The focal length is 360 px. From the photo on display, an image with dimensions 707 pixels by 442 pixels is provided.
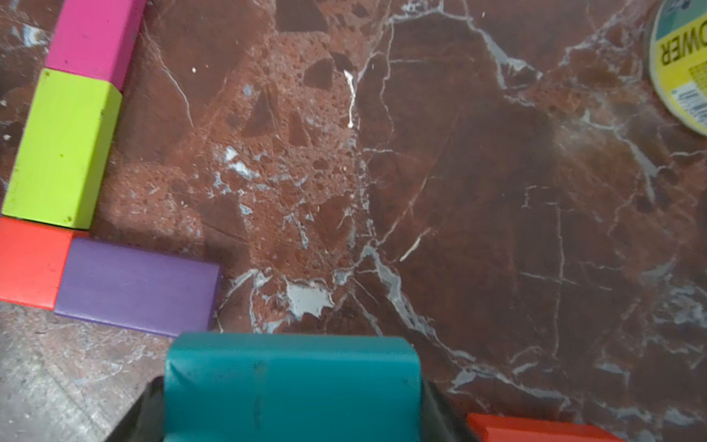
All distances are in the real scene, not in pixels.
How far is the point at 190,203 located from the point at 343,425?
109 millimetres

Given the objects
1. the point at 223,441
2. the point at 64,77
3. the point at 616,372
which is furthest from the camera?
the point at 616,372

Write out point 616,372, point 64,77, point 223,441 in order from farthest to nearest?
point 616,372 > point 64,77 > point 223,441

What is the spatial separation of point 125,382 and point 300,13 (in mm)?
177

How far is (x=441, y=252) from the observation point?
180 mm

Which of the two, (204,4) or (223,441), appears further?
(204,4)

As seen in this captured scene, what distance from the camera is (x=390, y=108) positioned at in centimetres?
17.9

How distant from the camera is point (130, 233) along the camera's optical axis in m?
0.147

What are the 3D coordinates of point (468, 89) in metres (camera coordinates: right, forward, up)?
(0.056, 0.189, 0.062)

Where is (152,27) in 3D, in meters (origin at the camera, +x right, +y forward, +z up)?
(-0.097, 0.154, 0.087)

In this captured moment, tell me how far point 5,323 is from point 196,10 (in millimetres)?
156

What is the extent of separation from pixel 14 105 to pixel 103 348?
111 millimetres

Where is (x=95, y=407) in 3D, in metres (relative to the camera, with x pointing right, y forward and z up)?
(-0.107, 0.140, -0.072)

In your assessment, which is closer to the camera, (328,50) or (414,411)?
(414,411)

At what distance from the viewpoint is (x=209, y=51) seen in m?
0.159

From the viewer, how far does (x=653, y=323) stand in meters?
0.202

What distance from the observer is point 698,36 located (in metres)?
0.191

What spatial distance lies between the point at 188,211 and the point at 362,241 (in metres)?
0.080

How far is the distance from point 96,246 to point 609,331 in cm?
23.0

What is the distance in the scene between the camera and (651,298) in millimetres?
203

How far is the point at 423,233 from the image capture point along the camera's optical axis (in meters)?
0.179

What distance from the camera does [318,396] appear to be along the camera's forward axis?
88mm

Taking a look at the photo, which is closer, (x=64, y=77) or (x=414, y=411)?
(x=414, y=411)
